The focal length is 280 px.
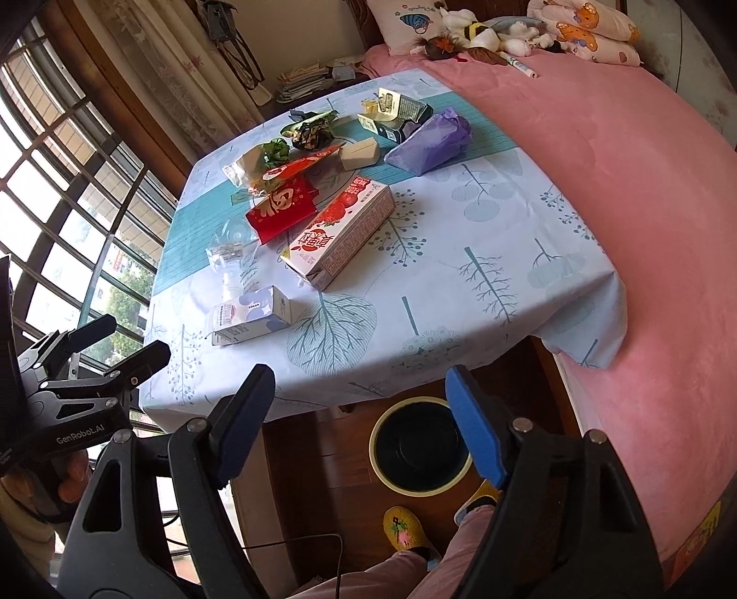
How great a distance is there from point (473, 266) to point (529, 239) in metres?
0.07

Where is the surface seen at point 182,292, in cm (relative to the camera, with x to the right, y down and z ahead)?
(-29.1, 0.6, 39.6)

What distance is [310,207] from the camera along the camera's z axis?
37.9 cm

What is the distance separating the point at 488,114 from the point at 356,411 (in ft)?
3.22

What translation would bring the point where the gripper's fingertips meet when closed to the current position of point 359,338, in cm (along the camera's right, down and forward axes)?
(-0.3, 1.1, 14.3)

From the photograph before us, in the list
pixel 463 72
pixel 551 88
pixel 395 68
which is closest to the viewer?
pixel 551 88

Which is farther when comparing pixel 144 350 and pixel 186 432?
pixel 144 350

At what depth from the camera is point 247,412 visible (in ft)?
0.29

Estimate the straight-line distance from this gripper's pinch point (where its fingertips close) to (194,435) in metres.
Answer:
0.08

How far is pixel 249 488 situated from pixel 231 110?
4.567 ft

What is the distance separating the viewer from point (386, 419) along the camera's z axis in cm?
62.8

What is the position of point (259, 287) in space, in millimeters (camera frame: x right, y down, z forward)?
(-130, -2, 346)

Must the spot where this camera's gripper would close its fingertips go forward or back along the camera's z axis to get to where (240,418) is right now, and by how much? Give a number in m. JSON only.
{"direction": "back", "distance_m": 0.047}

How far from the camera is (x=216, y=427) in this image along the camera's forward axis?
7.4cm

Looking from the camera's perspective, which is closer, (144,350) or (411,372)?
(144,350)

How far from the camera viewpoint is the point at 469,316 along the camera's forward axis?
0.25m

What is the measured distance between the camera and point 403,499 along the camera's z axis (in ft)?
2.28

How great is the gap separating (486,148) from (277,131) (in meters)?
0.46

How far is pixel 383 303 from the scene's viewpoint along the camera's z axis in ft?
0.93

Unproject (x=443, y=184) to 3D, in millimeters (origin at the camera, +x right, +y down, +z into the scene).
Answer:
(106, -134, 336)

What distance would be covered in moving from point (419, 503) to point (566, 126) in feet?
3.81

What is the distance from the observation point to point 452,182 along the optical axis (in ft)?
1.10

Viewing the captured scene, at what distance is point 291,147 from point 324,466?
3.044ft

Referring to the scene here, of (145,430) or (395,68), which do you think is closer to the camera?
(145,430)

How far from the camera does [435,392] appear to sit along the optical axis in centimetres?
81.6

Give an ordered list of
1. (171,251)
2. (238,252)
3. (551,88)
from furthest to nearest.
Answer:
(551,88) > (171,251) > (238,252)

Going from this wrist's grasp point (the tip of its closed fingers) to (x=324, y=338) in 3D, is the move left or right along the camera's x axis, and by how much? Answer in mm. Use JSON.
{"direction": "left", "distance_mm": 39}
